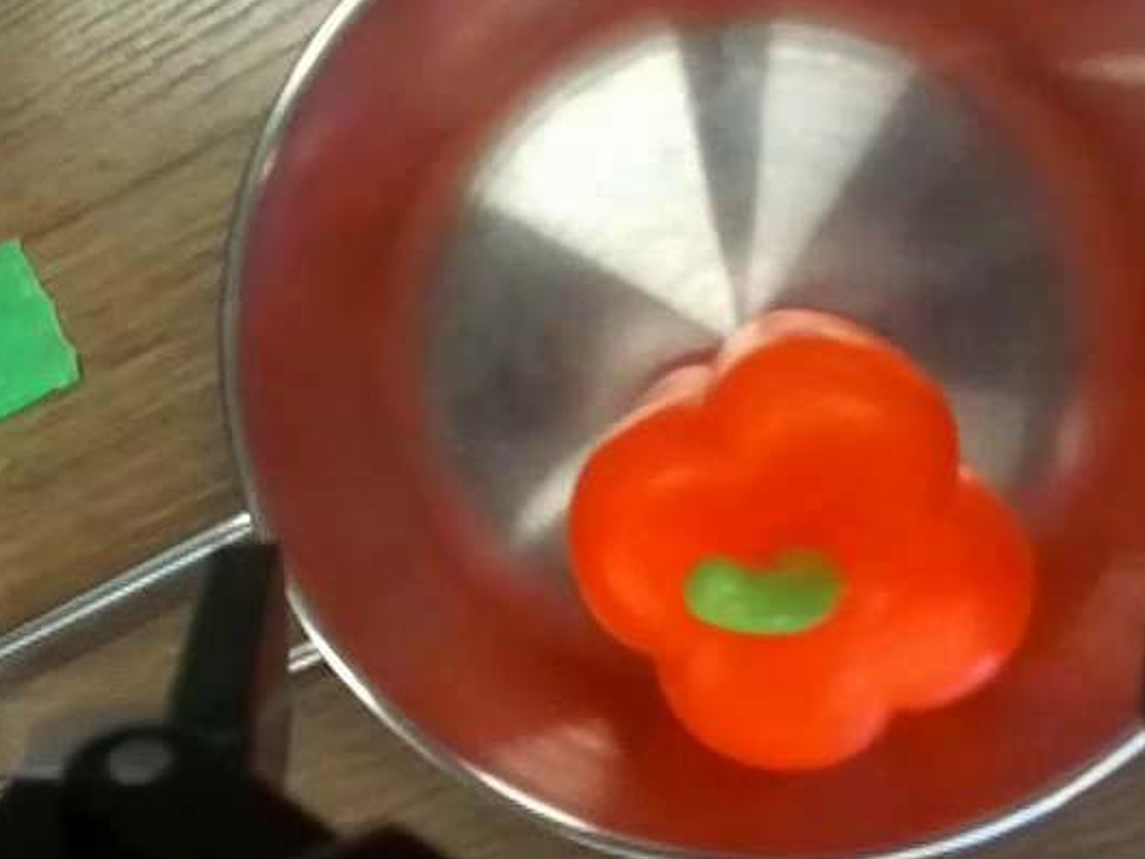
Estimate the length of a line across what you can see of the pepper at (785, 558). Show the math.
Physical size ≈ 4.8 cm
Edges: (642, 654), (958, 444)
Size in the image = sqrt((958 - 642)^2 + (654 - 444)^2) = 379 px
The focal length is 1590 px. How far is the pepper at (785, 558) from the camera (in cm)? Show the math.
Distance from the camera = focal length * physical size / size in the image = 1590 * 4.8 / 379 = 20.1 cm
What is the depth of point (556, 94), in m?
0.236
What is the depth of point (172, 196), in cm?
25.5
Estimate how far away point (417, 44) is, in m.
0.227
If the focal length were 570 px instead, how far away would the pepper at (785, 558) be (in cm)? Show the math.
Distance from the camera = focal length * physical size / size in the image = 570 * 4.8 / 379 = 7.2 cm
